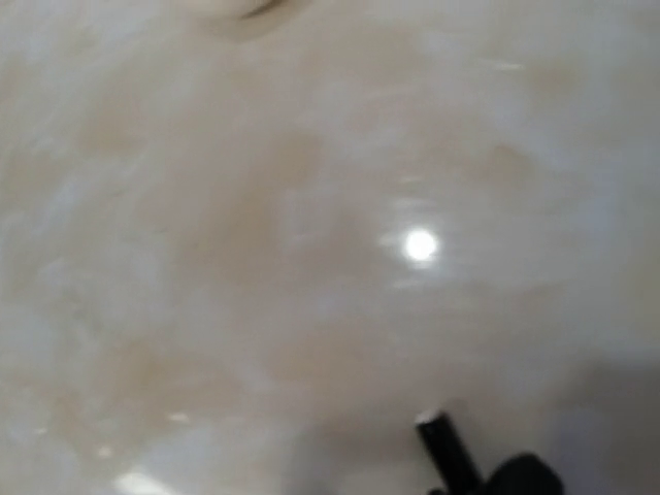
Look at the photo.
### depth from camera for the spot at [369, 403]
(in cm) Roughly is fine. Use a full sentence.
The camera is separated from the spot at [369, 403] by 10 cm.

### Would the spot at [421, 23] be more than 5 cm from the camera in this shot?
yes

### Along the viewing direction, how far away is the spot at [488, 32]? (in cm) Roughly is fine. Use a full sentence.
The z-distance from the camera to the spot at [488, 32] is 11 cm.

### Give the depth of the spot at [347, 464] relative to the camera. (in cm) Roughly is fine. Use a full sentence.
From where the picture was taken, the spot at [347, 464] is about 10 cm away.

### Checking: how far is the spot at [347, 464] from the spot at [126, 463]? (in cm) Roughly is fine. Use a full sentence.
The straight-line distance between the spot at [347, 464] and the spot at [126, 463] is 6 cm.

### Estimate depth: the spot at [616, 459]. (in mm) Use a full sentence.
The spot at [616, 459] lies at roughly 86 mm from the camera.

